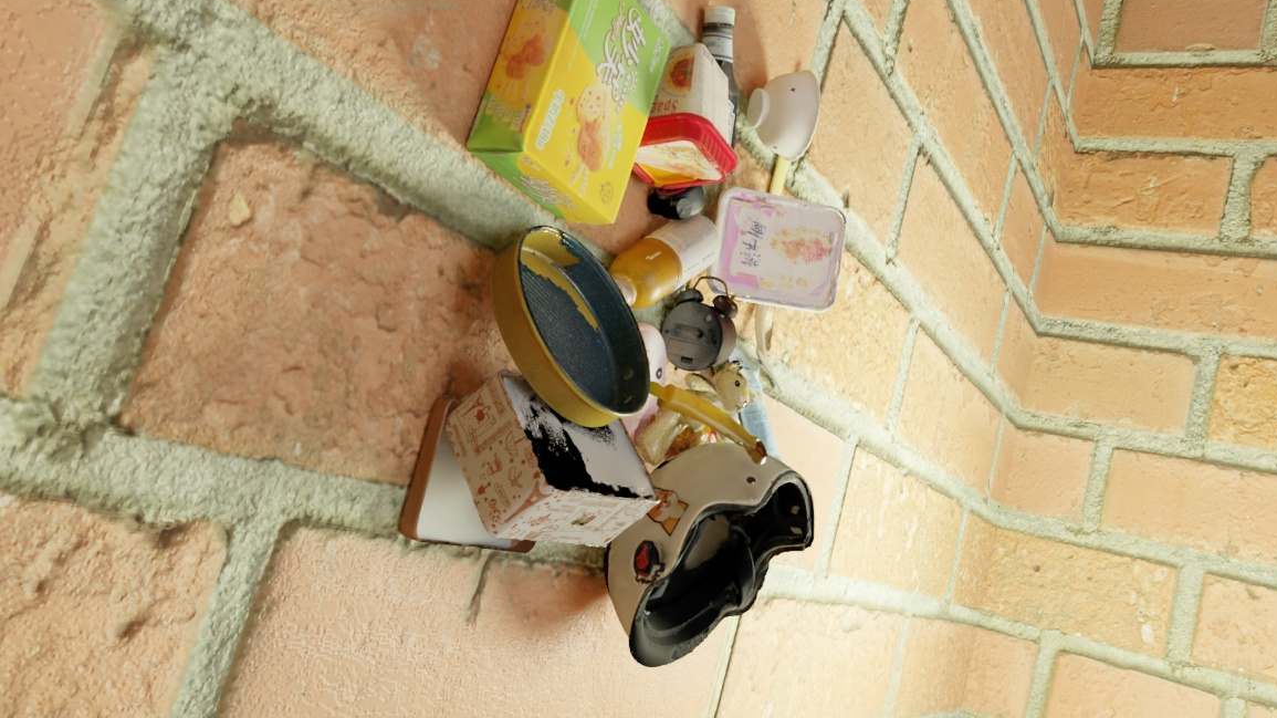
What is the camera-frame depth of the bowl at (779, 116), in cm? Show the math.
Opposite edges: (793, 71), (792, 162)
Real size across the view: about 11.7 cm
Size in pixels = sqrt((793 - 792)^2 + (162 - 71)^2) = 91 px
Focal length: about 1010 px
Depth = focal length * real size / size in pixels = 1010 * 11.7 / 91 = 129.9 cm
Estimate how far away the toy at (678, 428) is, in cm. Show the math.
Opposite edges: (636, 440), (751, 391)
Real size across the view: about 14.3 cm
Size in pixels = sqrt((751 - 636)^2 + (440 - 391)^2) = 125 px
Depth = focal length * real size / size in pixels = 1010 * 14.3 / 125 = 115.5 cm
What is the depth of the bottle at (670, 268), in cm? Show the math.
Opposite edges: (620, 290), (717, 228)
Real size across the view: about 12.7 cm
Size in pixels = sqrt((717 - 620)^2 + (290 - 228)^2) = 115 px
Depth = focal length * real size / size in pixels = 1010 * 12.7 / 115 = 111.5 cm
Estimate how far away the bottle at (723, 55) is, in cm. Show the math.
Opposite edges: (724, 6), (732, 150)
Real size across the view: about 17.0 cm
Size in pixels = sqrt((732 - 724)^2 + (150 - 6)^2) = 144 px
Depth = focal length * real size / size in pixels = 1010 * 17.0 / 144 = 119.2 cm
